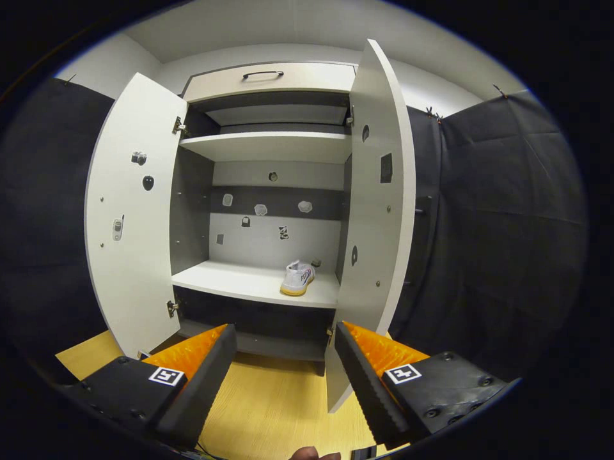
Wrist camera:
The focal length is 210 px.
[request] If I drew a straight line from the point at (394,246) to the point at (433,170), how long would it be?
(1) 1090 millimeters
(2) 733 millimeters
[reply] (1) 1090 millimeters
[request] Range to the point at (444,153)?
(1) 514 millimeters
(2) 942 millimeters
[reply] (2) 942 millimeters
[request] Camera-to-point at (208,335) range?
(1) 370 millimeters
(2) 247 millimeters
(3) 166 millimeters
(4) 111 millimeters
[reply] (4) 111 millimeters
